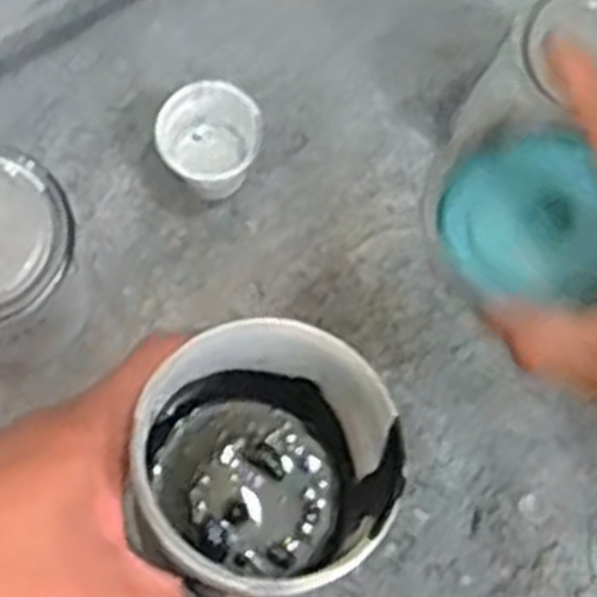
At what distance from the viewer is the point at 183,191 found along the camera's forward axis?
2.384 feet

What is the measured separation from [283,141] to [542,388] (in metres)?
0.242

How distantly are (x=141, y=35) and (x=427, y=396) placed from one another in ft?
1.056

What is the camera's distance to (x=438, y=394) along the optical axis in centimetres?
71.4

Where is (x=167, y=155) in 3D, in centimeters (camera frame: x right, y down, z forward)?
(-8.6, -9.4, 68.9)

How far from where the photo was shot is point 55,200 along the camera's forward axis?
0.572 metres

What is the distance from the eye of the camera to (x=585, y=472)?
2.345 feet

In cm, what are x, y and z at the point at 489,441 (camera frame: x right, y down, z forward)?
(12.2, 9.2, 71.1)

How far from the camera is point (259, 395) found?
440 millimetres

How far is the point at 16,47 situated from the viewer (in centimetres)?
69.2

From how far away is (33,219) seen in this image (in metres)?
0.562

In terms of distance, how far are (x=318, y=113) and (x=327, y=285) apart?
128 mm

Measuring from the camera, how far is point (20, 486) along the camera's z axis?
353 mm

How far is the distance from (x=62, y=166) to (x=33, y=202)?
0.520 feet

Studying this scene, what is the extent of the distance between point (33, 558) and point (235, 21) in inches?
20.07

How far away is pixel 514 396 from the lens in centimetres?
72.2

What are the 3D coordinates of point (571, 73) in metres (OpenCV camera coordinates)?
(0.102, -0.086, 0.414)

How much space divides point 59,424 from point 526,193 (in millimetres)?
224
